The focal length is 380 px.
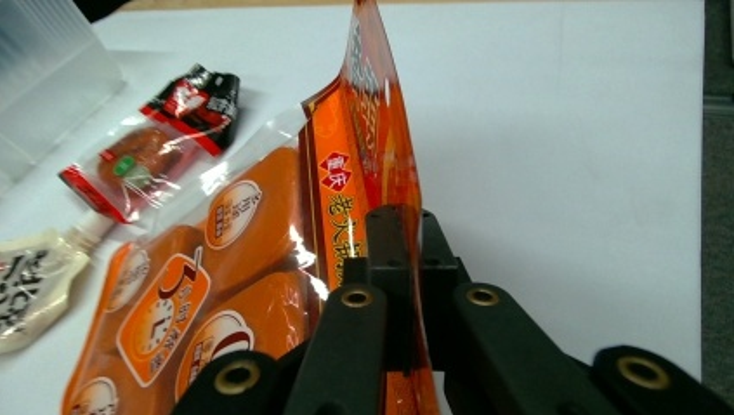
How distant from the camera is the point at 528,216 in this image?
201 millimetres

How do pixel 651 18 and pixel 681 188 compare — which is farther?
pixel 651 18

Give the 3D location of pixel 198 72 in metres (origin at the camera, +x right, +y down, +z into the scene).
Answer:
(-0.155, -0.124, 0.344)

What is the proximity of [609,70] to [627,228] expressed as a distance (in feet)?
0.420

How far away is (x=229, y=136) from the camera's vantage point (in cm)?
30.2

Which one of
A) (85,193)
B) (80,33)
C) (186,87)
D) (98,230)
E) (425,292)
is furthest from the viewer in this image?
(80,33)

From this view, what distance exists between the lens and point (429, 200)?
0.730 feet

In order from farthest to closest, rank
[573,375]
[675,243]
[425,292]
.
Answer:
1. [675,243]
2. [425,292]
3. [573,375]

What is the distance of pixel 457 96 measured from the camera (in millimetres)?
272

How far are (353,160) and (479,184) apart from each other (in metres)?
0.091

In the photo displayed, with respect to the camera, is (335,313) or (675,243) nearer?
(335,313)

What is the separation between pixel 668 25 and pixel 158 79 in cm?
45.9

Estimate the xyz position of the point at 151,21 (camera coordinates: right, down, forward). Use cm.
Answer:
(-29.7, -25.7, 51.6)

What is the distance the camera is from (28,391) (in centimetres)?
20.9

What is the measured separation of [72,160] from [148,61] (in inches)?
6.16

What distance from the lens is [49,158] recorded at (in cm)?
35.8

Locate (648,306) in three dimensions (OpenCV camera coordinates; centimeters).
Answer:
(12.1, 4.2, 16.1)

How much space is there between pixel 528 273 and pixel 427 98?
0.152 meters

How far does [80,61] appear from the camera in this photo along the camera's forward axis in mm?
366

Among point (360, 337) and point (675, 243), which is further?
point (675, 243)

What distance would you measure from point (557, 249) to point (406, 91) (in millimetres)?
164

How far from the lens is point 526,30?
0.300m

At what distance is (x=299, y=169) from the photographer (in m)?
0.177
